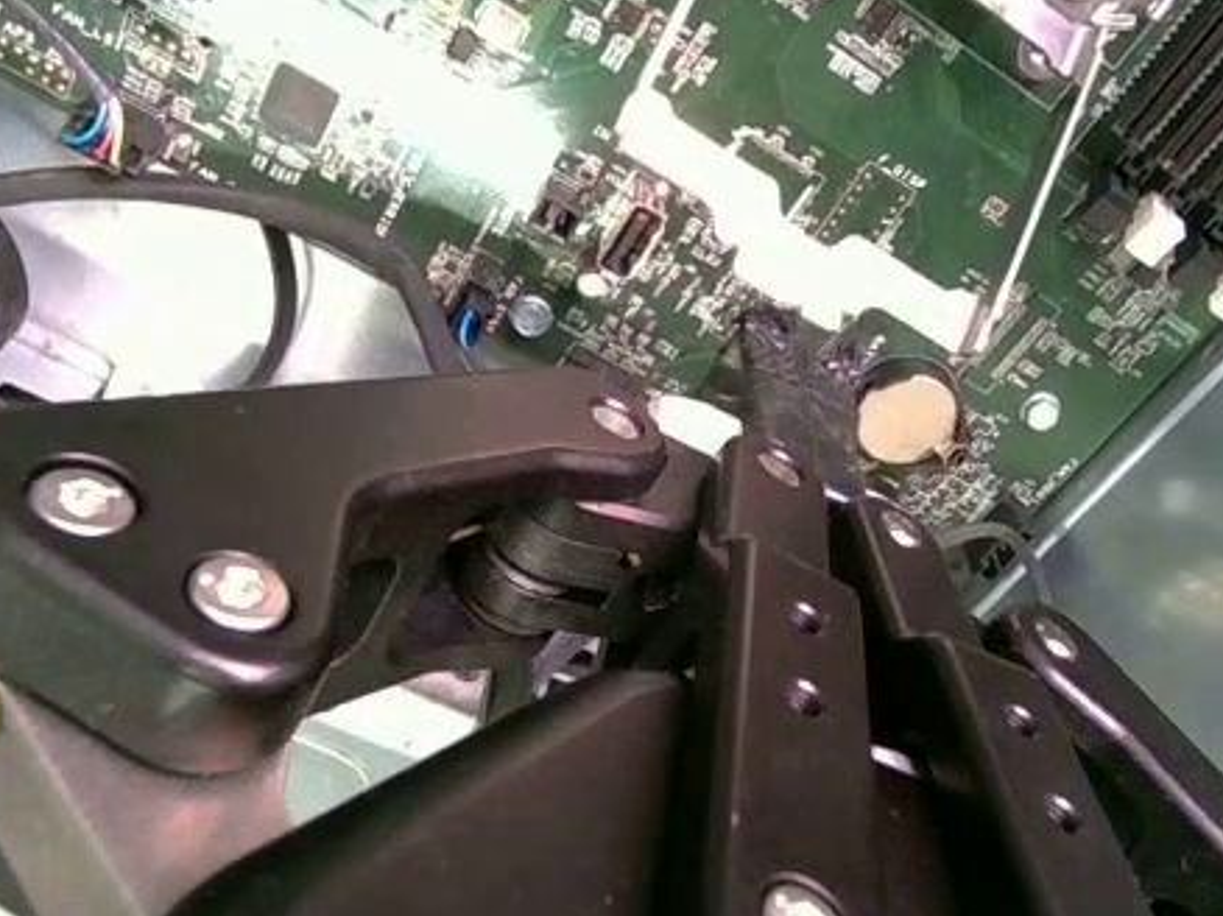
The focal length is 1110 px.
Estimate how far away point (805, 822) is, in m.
0.07
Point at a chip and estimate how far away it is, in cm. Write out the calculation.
Location: (300, 104)
Edge pixels: (265, 90), (327, 121)
Size in the image = sqrt((327 - 265)**2 + (121 - 90)**2) = 69 px
Physical size ~ 1.1 cm
Depth = focal length * physical size / size in the image = 1110 * 1.1 / 69 = 17.7 cm
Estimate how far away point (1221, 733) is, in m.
0.17
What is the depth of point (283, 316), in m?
0.21
